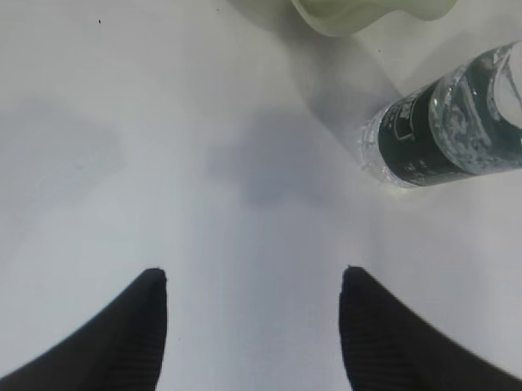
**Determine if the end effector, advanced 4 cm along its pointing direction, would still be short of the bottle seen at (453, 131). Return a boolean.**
True

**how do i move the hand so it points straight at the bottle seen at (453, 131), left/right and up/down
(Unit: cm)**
Right by 9.2 cm, up by 2.6 cm

